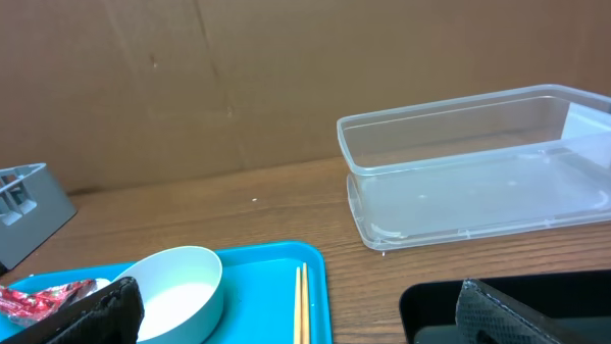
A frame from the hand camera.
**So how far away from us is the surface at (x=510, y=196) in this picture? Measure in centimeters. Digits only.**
35.7

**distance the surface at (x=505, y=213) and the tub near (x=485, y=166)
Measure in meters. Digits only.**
0.075

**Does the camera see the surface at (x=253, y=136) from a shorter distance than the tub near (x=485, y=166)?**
nope

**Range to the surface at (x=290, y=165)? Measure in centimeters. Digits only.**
64.0

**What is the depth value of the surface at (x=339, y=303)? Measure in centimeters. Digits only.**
32.3

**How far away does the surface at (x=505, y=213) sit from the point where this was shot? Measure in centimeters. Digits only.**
37.0

